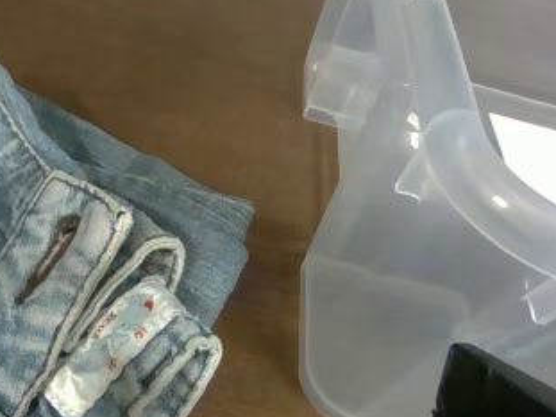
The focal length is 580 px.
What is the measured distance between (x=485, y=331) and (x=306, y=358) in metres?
0.082

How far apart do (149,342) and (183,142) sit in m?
0.155

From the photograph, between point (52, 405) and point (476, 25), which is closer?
point (52, 405)

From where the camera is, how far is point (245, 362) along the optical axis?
0.762 ft

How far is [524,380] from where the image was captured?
0.287 ft

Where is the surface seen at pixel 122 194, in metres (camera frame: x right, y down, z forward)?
(-0.057, -0.005, 0.207)

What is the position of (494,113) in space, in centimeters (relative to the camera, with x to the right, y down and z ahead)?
(13.3, -6.0, 39.4)

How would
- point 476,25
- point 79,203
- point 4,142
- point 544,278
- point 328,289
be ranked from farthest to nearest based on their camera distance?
1. point 476,25
2. point 328,289
3. point 4,142
4. point 79,203
5. point 544,278

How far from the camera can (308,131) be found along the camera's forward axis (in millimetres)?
336

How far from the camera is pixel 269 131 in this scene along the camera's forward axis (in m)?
0.325

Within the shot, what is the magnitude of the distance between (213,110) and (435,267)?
0.185 metres

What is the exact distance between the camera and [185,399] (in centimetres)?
16.4

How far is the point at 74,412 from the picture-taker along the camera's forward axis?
0.153 metres

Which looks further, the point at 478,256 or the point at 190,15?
the point at 190,15

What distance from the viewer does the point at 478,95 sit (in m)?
0.401

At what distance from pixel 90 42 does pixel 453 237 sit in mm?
251

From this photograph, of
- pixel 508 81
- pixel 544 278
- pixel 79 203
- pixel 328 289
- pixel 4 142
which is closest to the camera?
pixel 544 278

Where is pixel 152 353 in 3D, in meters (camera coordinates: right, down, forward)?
(-0.035, 0.040, 0.160)

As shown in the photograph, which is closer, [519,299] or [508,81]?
[519,299]

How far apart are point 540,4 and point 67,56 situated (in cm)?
27.9

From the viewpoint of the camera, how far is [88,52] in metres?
0.318

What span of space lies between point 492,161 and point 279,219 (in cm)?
16.5

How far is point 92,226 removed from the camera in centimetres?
16.4
